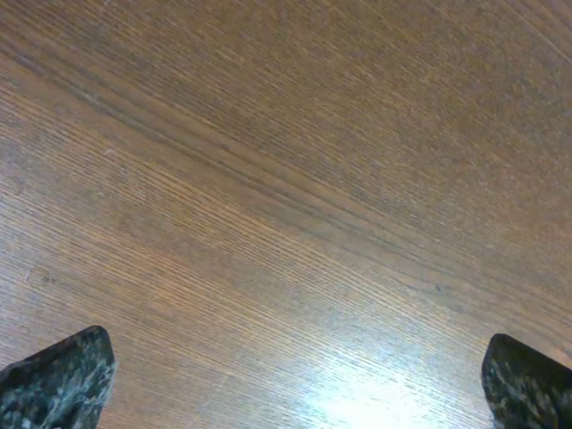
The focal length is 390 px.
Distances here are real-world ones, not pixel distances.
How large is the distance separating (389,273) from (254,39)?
0.16 meters

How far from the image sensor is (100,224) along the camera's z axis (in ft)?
0.71

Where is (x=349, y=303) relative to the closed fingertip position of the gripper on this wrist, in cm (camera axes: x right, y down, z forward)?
(3.6, 2.2, 14.7)

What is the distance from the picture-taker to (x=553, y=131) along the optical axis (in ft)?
0.77

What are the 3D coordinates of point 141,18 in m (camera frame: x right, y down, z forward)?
(-0.072, -0.098, 0.197)

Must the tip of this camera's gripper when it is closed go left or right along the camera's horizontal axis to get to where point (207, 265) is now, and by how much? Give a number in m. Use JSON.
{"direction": "left", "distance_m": 0.049}

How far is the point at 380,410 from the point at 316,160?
17.8 cm

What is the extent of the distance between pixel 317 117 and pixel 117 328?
0.17 meters

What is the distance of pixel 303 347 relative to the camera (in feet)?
0.80

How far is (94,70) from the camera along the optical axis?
7.86 inches

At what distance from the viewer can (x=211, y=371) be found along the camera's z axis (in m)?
0.24

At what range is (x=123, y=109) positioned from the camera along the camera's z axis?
0.671ft

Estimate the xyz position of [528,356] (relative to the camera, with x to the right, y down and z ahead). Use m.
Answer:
(0.050, 0.030, 0.077)

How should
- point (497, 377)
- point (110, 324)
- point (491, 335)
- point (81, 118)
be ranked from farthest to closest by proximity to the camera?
1. point (491, 335)
2. point (110, 324)
3. point (81, 118)
4. point (497, 377)

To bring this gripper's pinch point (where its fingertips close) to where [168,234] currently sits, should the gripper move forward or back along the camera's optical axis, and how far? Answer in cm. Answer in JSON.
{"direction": "forward", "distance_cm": 12.6}

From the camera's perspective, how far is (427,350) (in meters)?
0.26

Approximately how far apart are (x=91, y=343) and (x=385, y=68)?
19.7 centimetres

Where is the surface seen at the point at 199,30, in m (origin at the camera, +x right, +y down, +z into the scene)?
(-0.044, -0.095, 0.201)

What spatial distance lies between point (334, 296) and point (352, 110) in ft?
0.37

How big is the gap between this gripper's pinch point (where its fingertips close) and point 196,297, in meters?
0.15

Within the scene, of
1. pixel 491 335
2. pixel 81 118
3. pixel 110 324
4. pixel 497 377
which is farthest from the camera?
pixel 491 335

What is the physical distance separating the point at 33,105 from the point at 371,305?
21.8cm

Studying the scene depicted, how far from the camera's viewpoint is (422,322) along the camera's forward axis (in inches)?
9.90

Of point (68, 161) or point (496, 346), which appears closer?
point (496, 346)

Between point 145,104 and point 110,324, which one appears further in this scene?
point 110,324

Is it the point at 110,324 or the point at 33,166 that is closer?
the point at 33,166

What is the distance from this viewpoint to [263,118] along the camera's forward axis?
0.21 metres
